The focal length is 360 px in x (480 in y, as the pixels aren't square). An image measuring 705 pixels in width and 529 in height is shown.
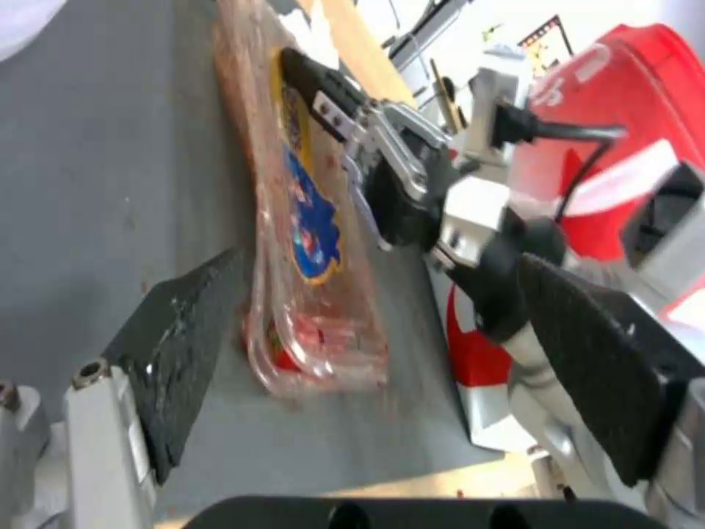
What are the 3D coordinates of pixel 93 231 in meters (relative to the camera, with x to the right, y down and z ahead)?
(-0.101, -0.009, 0.138)

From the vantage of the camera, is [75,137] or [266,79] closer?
[75,137]

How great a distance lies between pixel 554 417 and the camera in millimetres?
230

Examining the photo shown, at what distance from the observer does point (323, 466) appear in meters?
0.200

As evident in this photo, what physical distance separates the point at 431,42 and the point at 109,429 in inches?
144.45

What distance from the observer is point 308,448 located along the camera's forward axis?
0.639ft

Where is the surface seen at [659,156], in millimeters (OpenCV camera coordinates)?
(239, -62, 276)

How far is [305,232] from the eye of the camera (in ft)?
0.633

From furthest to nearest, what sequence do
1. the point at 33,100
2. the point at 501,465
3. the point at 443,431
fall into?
1. the point at 501,465
2. the point at 443,431
3. the point at 33,100

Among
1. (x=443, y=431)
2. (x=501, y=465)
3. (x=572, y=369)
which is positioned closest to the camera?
(x=572, y=369)

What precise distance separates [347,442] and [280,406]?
57 mm

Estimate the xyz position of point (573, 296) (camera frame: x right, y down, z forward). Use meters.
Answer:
(0.060, 0.007, 0.096)

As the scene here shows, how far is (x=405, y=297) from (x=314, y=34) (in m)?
0.230

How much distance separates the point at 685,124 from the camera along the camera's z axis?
0.904 feet

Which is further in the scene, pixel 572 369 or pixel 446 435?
pixel 446 435

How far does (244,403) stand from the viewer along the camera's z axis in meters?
0.170

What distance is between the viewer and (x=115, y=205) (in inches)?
5.87

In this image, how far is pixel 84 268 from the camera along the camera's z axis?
0.430ft

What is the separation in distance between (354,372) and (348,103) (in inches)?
4.70

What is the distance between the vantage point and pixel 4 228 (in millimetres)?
115

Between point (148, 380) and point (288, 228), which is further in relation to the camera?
point (288, 228)

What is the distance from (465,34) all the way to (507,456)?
10.798ft

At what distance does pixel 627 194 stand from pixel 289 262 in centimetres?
27.8
